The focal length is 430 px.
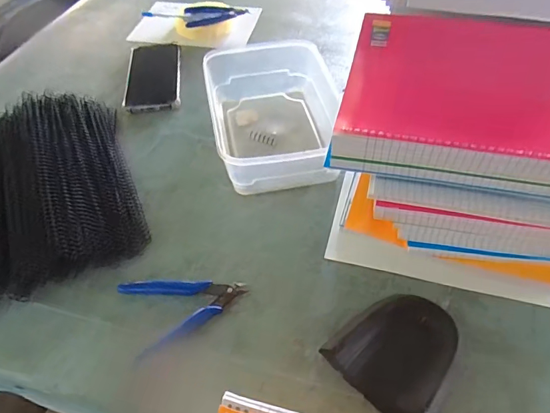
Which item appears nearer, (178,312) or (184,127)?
(178,312)

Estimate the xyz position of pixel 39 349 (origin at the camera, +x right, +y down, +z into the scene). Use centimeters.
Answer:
(-21.7, 13.2, 39.8)

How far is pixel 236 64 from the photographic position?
0.625m

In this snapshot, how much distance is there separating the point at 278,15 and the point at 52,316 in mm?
688

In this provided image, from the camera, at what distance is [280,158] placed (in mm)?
448

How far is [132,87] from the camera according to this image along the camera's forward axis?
0.654 metres

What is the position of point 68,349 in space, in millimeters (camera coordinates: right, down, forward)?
(-190, 132, 398)

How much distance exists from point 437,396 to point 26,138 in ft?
1.732

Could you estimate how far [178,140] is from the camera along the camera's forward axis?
0.585 m

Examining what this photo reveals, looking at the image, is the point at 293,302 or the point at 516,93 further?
the point at 516,93

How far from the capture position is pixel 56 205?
1.544 ft

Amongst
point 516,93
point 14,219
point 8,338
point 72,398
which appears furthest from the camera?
point 516,93

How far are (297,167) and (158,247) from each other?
179mm

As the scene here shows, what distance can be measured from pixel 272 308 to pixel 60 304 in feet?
0.680

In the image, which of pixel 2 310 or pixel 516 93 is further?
pixel 516 93

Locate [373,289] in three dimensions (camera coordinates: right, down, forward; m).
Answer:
(0.098, 0.082, 0.430)

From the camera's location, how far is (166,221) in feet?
1.603

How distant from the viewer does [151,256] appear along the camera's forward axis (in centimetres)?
46.0

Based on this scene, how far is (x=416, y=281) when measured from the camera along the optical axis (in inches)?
17.12

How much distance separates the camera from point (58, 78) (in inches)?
27.85

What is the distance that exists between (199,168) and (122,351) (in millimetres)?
240

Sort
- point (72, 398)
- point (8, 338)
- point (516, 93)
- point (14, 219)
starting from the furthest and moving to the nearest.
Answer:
point (516, 93)
point (14, 219)
point (8, 338)
point (72, 398)

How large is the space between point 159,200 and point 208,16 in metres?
0.451
